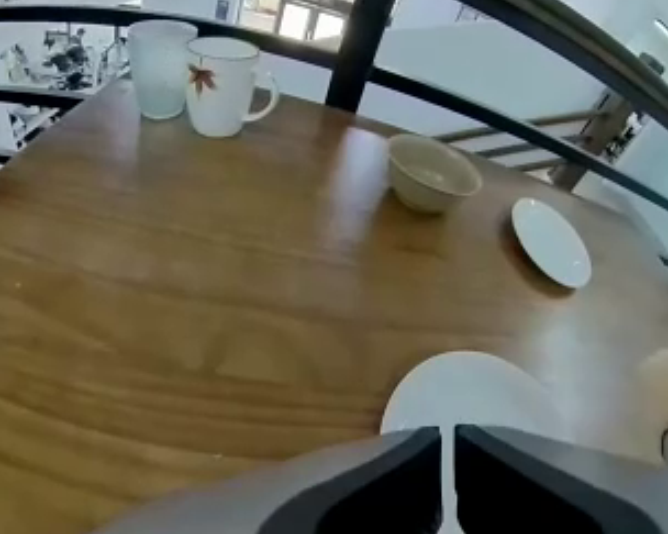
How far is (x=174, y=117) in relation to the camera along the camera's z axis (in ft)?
1.23

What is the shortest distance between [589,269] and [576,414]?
21.1 centimetres

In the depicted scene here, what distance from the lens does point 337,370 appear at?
218 millimetres

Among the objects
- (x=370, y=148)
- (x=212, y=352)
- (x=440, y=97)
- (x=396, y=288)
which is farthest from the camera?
(x=440, y=97)

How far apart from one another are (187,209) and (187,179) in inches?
1.71

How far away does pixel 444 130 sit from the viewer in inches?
72.99

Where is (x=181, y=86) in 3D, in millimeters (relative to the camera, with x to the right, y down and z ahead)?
(-166, -183, 330)

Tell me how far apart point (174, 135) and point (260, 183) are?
0.12 metres

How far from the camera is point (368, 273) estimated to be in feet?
0.92

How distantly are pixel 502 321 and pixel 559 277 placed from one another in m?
0.12

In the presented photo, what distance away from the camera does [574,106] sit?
65.99 inches

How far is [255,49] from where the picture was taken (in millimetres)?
333

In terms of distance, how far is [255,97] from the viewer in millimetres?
451

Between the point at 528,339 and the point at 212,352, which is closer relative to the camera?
the point at 212,352

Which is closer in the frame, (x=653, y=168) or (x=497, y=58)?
(x=497, y=58)

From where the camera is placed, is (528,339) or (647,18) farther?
(647,18)

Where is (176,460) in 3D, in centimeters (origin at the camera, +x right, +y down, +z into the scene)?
(-8.9, 10.0, 16.7)

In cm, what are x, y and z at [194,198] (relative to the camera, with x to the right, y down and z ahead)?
(-12.4, -5.9, 29.8)

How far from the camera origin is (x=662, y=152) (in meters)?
2.38

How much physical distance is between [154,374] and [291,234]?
0.498 ft

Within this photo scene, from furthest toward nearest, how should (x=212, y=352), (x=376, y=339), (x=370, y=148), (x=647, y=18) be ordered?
(x=647, y=18), (x=370, y=148), (x=376, y=339), (x=212, y=352)

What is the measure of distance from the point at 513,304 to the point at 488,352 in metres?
0.07

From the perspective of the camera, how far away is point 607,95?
1586 mm
